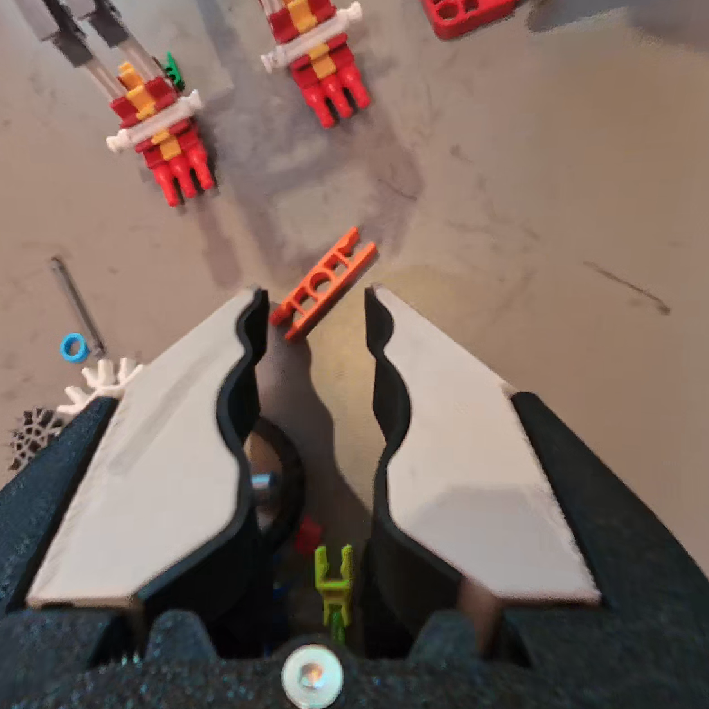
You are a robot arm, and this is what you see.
Q: Depth check: which is nearer the camera, the surface at (379, 561) or the surface at (372, 189)? Answer in a sentence.
A: It looks like the surface at (379, 561) is nearer.
Q: What's the camera's distance to the surface at (657, 455)? Report lengths in centimetres. Round it. Tell me briefly.
A: 14 cm from the camera.
Q: What's the length of the vector from the table at (541, 196) to the surface at (574, 481)? Report lengths in centimetres. Round it. Tell me briefly.
A: Around 10 cm.
Q: Quick one: depth of the table at (541, 196)? Report lengths in centimetres. Round it. Tell me briefly.
A: Estimated at 15 cm.
